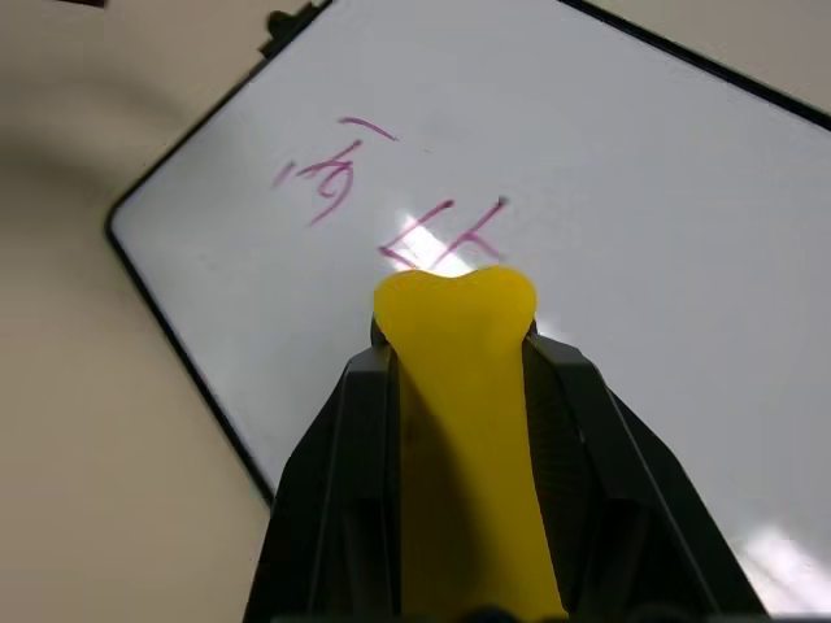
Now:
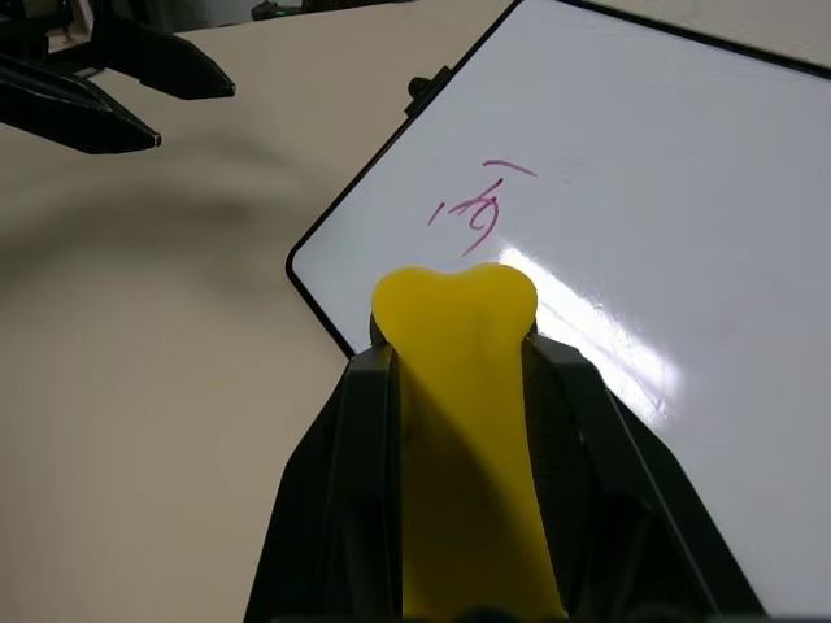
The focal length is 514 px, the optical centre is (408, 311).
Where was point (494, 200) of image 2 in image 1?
[348, 164]
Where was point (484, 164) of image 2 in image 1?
[340, 121]
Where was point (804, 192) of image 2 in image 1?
[662, 180]
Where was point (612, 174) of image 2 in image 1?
[475, 144]
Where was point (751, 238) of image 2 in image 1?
[609, 225]
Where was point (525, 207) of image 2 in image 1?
[381, 174]
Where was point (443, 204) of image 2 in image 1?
[291, 165]
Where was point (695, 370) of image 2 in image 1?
hidden
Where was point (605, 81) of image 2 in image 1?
[476, 38]
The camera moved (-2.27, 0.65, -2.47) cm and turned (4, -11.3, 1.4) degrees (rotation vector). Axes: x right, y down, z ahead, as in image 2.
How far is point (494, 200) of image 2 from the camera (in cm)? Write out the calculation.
Same point in image 1: (348, 164)
Lens distortion: small
Corrected for the turn = (348, 164) rotated by (-4, 11.3, -1.4) degrees = (447, 203)
Disparity in x = 447 - 494 = -47 px
Pixels from centre = 447 - 408 = 39 px
Depth = (focal length * move right - pixels from centre * move ahead) / disparity = (514 * (-2.27) - 39 * (-2.47)) / (-47) = (-1166.78 - (-96.33)) / (-47) = -1070.45 / (-47) = 22.8 cm
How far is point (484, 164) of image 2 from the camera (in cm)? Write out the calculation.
Same point in image 1: (340, 121)
Lens distortion: small
Corrected for the turn = (340, 121) rotated by (-4, 11.3, -1.4) degrees = (438, 163)
Disparity in x = 438 - 484 = -46 px
Pixels from centre = 438 - 408 = 30 px
Depth = (focal length * move right - pixels from centre * move ahead) / disparity = (514 * (-2.27) - 30 * (-2.47)) / (-46) = (-1166.78 - (-74.1)) / (-46) = -1092.68 / (-46) = 23.8 cm
